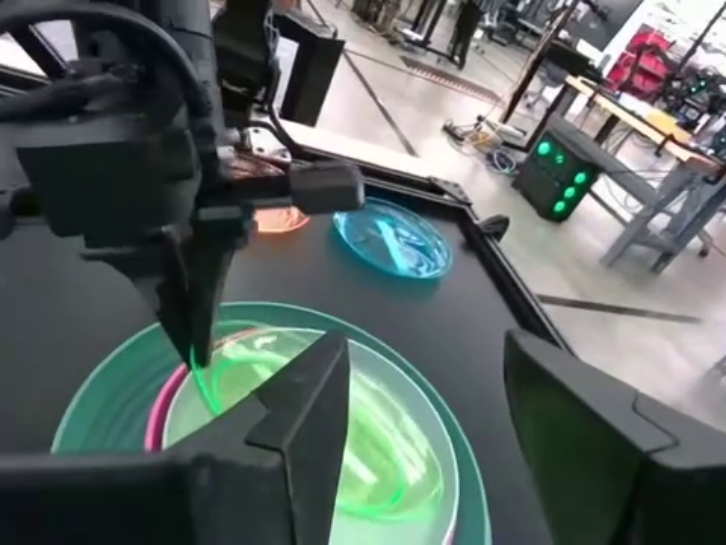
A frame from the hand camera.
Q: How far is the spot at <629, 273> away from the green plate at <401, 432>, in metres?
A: approximately 3.28 metres
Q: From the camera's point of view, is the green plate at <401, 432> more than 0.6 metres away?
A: nope
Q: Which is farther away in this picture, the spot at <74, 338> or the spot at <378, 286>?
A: the spot at <378, 286>
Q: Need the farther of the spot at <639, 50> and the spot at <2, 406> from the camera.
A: the spot at <639, 50>
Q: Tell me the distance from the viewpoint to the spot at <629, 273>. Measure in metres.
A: approximately 3.12 metres
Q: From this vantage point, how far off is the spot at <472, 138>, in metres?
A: approximately 3.78 metres
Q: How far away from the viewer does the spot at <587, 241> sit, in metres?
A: approximately 3.24 metres
